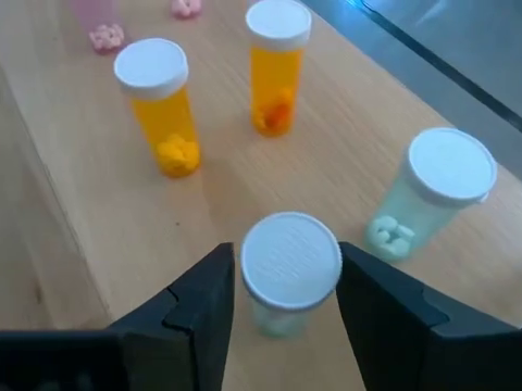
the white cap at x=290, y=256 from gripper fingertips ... 1.9 cm
